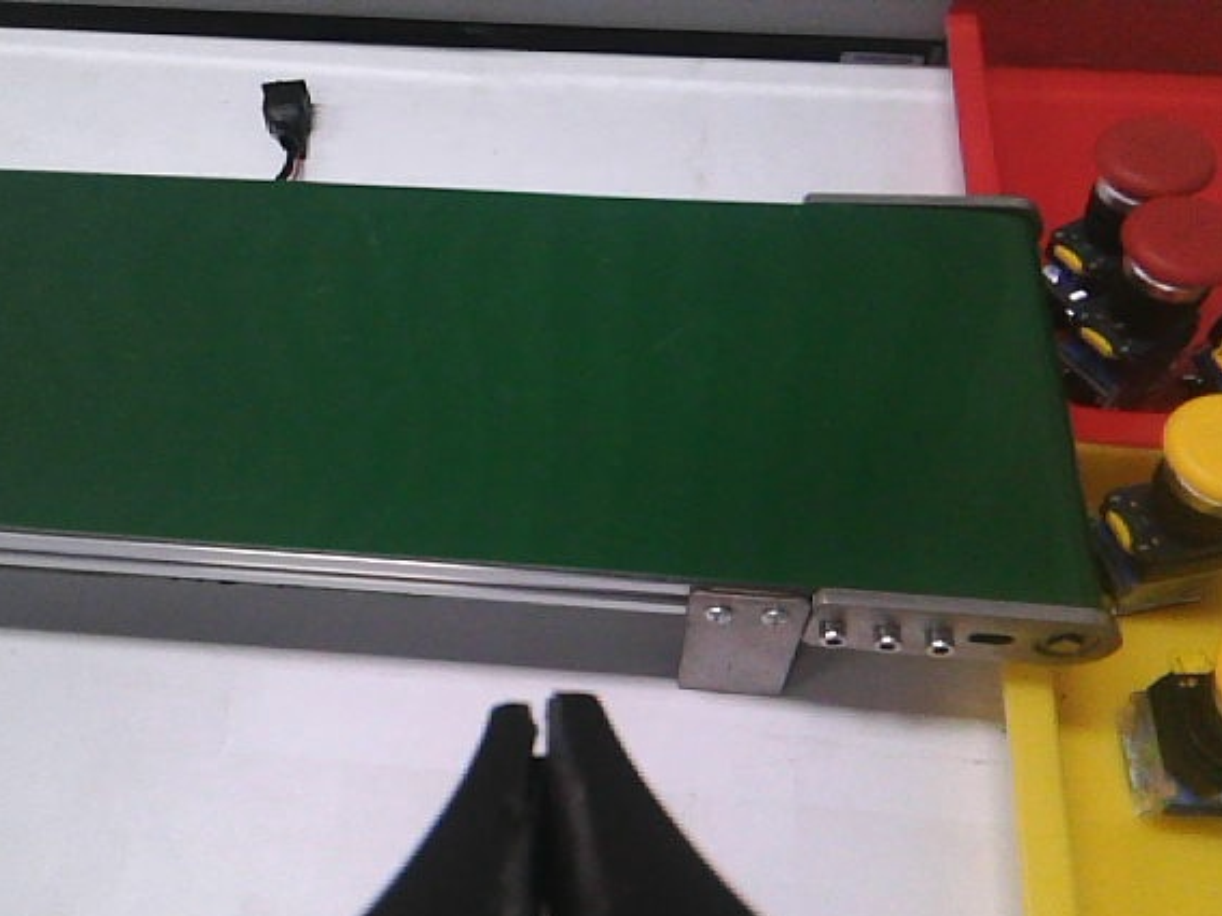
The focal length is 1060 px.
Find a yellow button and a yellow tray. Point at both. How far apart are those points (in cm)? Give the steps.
Yellow button: at (1199, 432), depth ~ 30.1 cm
Yellow tray: at (1128, 893), depth ~ 30.8 cm
Gap across the image ~ 13.3 cm
Depth gap = 30.8 - 30.1 = 0.7 cm
Straight-line distance = sqrt(gap across the image**2 + depth gap**2) = sqrt(13.3**2 + 0.7**2) = 13.3 cm
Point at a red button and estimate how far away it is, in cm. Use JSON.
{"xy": [1151, 156], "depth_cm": 35.7}
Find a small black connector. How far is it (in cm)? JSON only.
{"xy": [289, 113], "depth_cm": 48.8}
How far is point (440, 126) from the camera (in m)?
0.499
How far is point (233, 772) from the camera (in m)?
0.343
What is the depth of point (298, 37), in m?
0.538
